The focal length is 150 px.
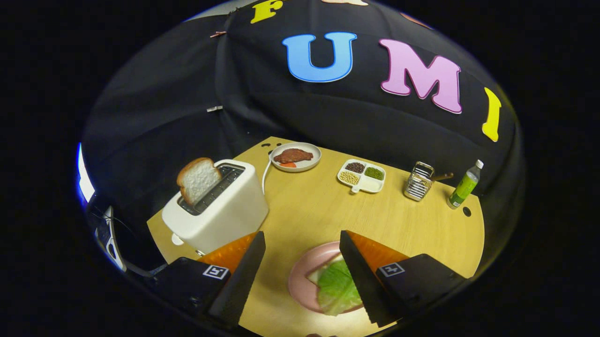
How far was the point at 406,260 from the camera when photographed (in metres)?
0.066

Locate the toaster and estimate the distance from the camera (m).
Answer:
(215,208), 0.204 m

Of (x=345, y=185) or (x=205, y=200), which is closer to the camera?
(x=205, y=200)

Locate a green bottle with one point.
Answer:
(464, 185)

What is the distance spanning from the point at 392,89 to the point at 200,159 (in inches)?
25.52

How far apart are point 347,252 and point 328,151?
0.606 m

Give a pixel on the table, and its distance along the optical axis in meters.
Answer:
(318, 210), 0.399 meters

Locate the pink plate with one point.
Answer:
(302, 276)

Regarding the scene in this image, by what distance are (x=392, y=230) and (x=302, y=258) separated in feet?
0.801

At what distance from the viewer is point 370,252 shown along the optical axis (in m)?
0.094

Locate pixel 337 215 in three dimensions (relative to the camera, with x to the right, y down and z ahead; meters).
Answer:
(0.086, 0.121, 0.385)

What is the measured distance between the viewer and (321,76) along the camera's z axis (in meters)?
0.510

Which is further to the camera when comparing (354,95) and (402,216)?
(354,95)

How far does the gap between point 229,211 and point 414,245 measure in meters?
0.429

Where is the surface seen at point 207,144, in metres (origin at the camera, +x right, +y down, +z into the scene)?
(-0.587, -0.213, 0.789)

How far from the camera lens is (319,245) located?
1.013 ft

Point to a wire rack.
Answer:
[418,181]

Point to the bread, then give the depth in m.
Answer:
(198, 179), 0.231 m

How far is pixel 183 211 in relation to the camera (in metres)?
0.190

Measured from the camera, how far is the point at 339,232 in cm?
33.8

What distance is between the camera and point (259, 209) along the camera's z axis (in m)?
0.330

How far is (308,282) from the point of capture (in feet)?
0.724

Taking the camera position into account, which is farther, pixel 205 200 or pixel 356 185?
pixel 356 185
